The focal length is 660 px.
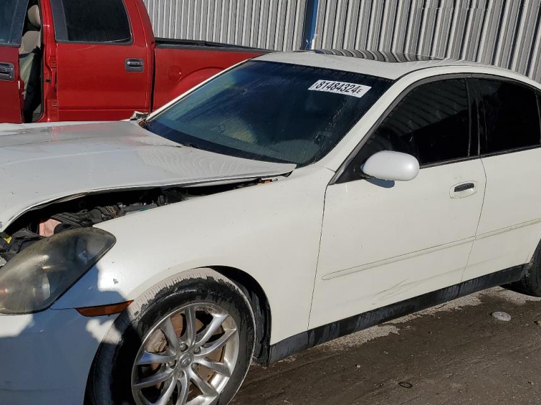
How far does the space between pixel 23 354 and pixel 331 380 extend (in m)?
1.74

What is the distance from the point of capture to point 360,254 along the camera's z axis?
3335 millimetres

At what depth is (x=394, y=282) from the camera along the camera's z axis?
11.9 feet

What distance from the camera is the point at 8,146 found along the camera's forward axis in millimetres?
3455

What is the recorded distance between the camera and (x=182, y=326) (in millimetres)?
2861

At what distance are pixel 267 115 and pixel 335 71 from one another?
20.1 inches

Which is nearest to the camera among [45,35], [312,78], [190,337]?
[190,337]

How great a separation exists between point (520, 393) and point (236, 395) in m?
1.58

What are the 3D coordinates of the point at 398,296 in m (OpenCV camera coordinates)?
(0.72, 0.53, 3.70)

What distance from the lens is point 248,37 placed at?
45.9ft

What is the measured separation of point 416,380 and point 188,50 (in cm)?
471

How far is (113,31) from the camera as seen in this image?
6.73 metres

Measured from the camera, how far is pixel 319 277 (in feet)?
10.5

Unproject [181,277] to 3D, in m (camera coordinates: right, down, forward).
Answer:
(-0.37, 0.31, 2.69)

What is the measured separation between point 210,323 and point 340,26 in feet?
31.9

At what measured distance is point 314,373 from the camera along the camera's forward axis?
360 cm

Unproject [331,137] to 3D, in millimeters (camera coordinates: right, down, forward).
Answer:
(320, -339, 3461)

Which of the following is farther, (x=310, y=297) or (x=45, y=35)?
(x=45, y=35)

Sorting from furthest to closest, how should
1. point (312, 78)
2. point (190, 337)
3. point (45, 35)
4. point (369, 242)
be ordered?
point (45, 35), point (312, 78), point (369, 242), point (190, 337)

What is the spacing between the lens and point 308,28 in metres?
12.4

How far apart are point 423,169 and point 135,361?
6.26 feet

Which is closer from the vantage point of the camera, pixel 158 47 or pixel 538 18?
pixel 158 47

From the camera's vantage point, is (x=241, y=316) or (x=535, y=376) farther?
(x=535, y=376)
